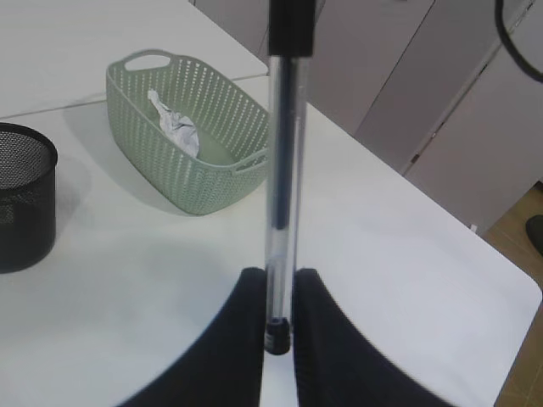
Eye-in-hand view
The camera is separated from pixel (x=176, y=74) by 22.5 inches.
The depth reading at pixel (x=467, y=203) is 70.8 inches.
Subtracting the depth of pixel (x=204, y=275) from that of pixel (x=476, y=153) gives 50.5 inches.
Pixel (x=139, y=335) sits 14.4 inches from the camera.
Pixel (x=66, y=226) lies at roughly 16.7 inches from the camera.
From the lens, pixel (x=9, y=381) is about 12.2 inches away.
